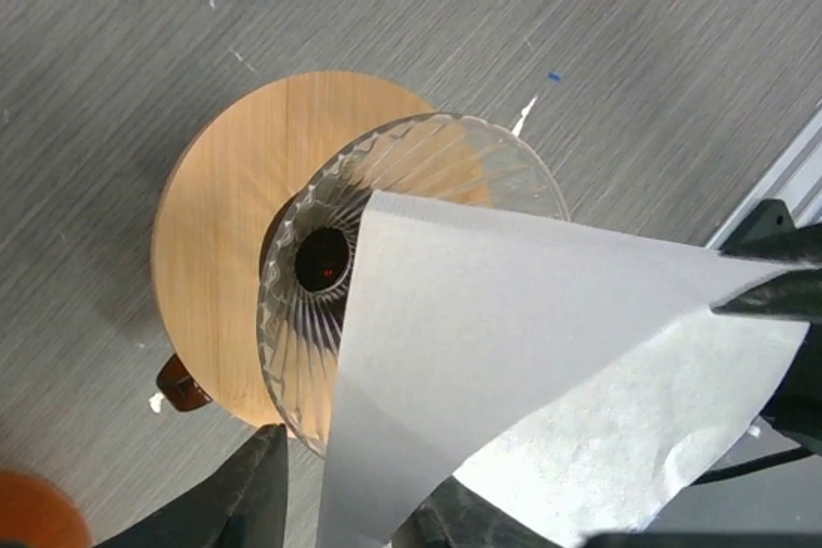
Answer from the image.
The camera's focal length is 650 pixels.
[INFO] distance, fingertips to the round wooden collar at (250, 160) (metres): 0.092
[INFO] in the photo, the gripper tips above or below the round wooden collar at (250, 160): below
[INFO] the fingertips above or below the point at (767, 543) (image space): above
